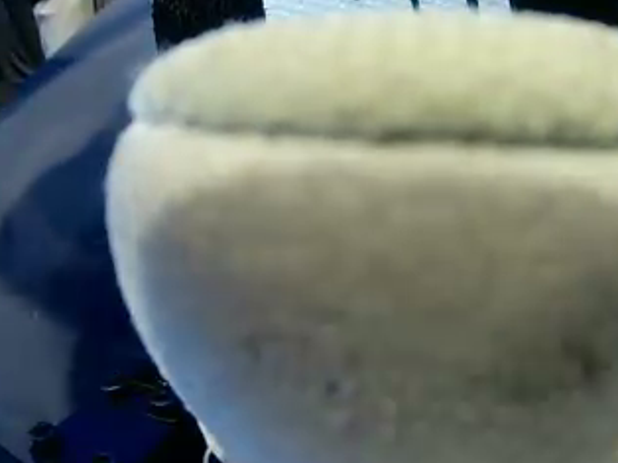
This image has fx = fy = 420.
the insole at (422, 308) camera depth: 36 mm.
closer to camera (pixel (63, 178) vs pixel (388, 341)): Pixel (388, 341).
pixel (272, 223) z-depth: 38 mm.
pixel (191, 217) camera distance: 41 mm.
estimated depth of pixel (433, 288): 35 mm.
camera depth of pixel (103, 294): 170 mm.
